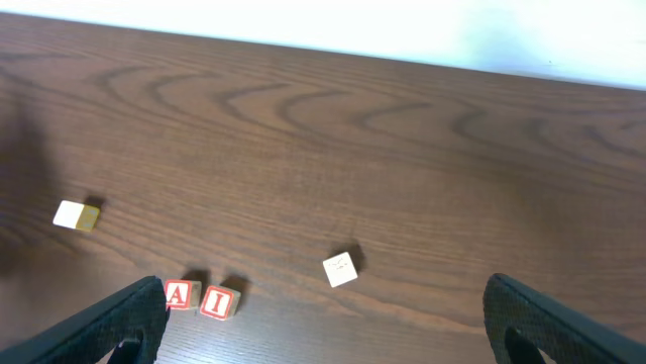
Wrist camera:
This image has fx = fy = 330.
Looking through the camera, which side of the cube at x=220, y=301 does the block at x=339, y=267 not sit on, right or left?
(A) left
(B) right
A
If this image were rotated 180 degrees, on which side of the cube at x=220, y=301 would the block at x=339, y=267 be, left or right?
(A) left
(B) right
A
